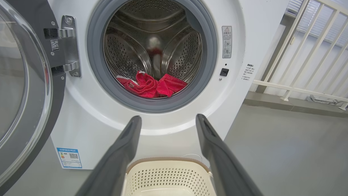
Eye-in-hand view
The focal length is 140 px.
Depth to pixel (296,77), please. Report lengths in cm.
I'd say 119.7 cm.
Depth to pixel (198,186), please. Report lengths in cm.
I'd say 47.6 cm.
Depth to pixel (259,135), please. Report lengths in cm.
I'd say 90.8 cm.
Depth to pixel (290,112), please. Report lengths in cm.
I'd say 131.8 cm.
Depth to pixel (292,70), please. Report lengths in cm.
I'd say 119.2 cm.
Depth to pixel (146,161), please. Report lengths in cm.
I'd say 44.5 cm.
